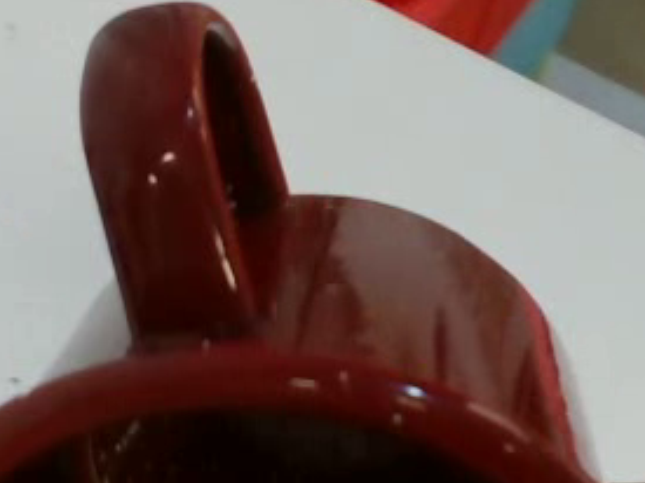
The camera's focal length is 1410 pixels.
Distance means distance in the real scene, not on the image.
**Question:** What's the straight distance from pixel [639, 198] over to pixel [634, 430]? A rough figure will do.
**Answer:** Roughly 13 centimeters.

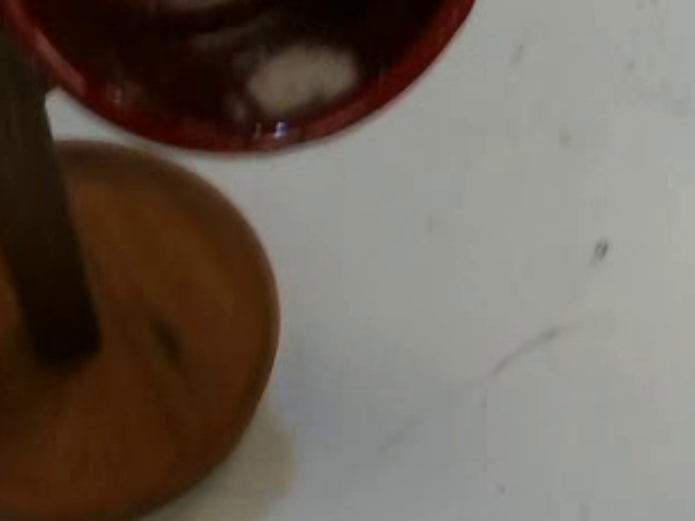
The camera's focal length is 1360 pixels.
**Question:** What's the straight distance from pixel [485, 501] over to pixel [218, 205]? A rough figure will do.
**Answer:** Roughly 15 centimeters.

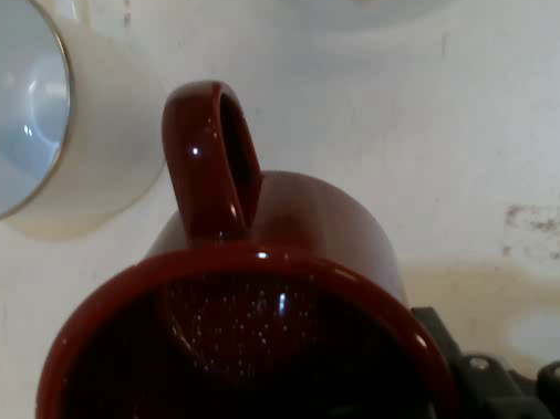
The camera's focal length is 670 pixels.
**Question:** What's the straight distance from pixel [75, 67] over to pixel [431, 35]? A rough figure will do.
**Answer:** Roughly 17 centimeters.

